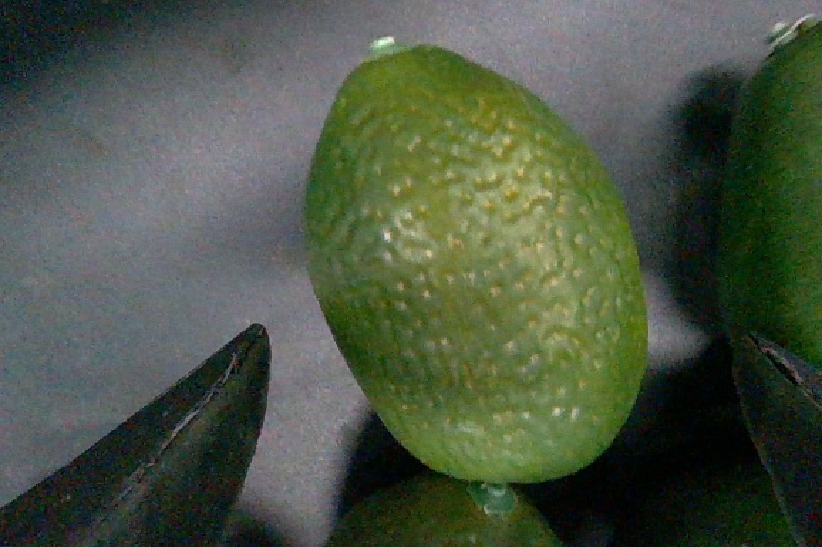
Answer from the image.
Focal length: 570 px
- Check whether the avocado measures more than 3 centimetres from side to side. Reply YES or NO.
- YES
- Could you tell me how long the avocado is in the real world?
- 9.1 centimetres
